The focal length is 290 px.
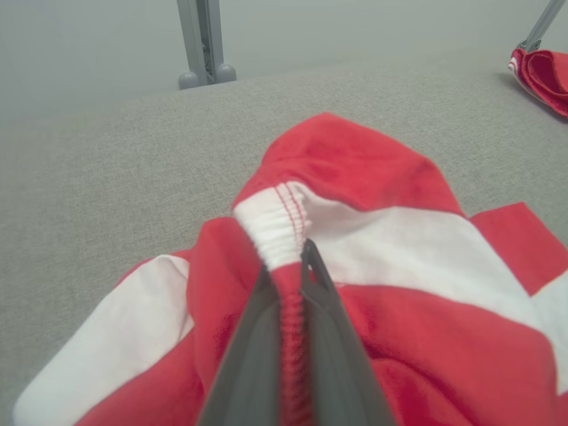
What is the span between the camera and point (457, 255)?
0.337 feet

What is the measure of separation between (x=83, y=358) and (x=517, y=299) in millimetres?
157

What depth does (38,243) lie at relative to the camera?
169 millimetres

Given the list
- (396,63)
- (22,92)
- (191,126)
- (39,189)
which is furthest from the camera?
(22,92)

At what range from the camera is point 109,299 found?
0.118m

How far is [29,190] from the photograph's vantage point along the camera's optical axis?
197 mm

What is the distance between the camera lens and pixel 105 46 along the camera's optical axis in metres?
0.484

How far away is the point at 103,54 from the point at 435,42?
0.769 m

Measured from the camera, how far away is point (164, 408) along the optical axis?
9.4 cm

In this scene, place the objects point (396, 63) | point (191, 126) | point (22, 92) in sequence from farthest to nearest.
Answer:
1. point (22, 92)
2. point (396, 63)
3. point (191, 126)

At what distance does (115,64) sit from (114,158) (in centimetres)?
39.4

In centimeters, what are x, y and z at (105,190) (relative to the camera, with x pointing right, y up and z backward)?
(-11.8, 1.5, -19.7)

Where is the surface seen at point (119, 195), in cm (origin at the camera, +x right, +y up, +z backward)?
(-10.7, 1.1, -19.5)

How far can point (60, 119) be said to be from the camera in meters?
0.259

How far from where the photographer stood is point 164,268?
127 mm

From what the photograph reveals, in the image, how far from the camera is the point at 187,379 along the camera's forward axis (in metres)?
0.100

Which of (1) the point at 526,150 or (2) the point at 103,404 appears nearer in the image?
(2) the point at 103,404

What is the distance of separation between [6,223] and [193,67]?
19.18 inches

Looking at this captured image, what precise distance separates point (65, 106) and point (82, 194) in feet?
1.464

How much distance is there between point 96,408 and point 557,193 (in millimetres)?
325

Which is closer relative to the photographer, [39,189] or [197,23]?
[39,189]

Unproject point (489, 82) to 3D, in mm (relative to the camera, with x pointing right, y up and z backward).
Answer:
(254, 162, -344)

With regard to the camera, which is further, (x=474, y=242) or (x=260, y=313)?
(x=474, y=242)
